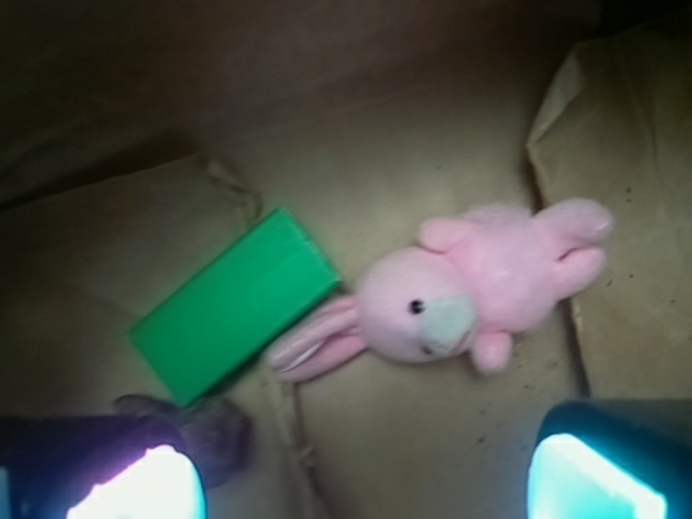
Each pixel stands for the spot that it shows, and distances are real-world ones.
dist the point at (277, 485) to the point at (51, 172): 14.3 cm
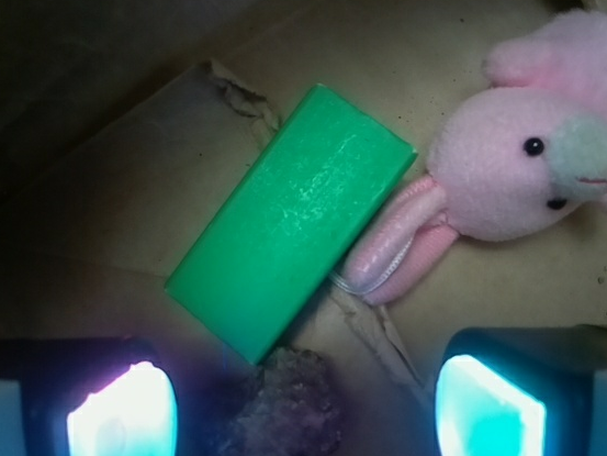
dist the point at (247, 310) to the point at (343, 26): 10.3 cm
